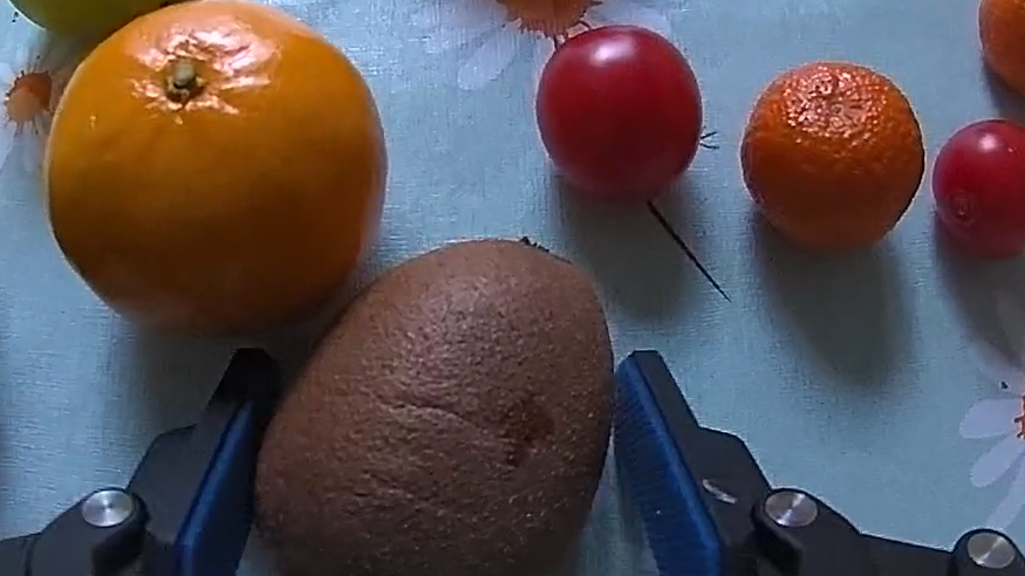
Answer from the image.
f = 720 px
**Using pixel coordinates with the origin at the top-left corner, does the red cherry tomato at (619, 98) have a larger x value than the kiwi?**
Yes.

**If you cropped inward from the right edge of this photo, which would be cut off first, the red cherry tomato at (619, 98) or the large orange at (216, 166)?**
The red cherry tomato.

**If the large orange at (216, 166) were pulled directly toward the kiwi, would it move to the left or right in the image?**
Right.

